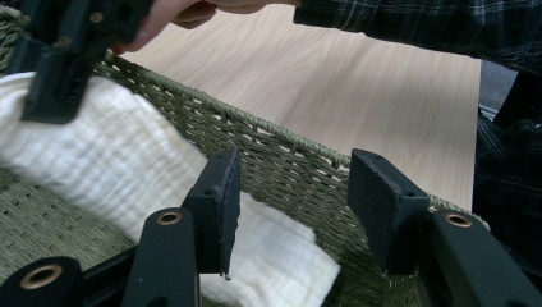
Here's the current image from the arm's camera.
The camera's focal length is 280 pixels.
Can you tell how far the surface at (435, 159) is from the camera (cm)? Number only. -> 32.6
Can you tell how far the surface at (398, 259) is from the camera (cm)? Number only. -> 7.6
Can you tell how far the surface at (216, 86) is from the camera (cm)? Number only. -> 36.5
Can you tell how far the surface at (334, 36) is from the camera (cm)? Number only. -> 45.7
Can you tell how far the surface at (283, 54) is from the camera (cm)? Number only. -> 41.8
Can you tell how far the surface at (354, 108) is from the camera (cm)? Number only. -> 36.3
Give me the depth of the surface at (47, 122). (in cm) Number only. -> 14.9
